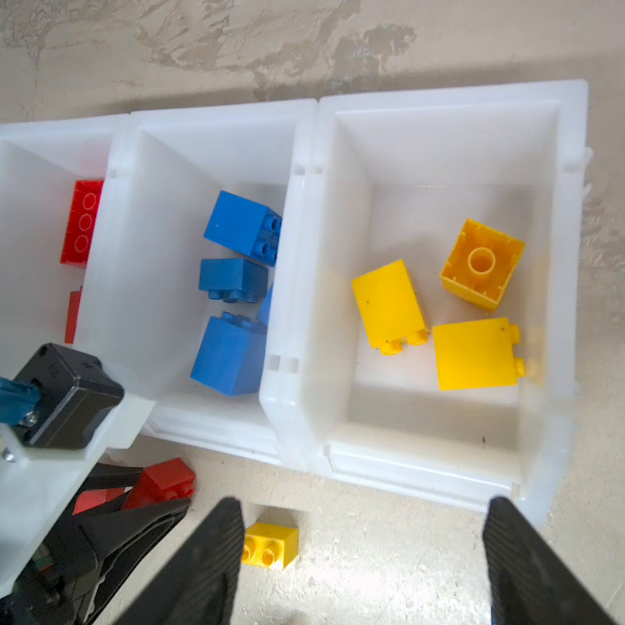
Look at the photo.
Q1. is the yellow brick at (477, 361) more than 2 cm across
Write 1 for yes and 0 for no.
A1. 1

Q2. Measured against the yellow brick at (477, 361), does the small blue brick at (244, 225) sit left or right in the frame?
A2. Left

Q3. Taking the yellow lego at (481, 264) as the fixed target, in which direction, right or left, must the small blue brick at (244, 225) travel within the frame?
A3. Right

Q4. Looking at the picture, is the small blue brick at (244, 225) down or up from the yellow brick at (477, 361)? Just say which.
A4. Up

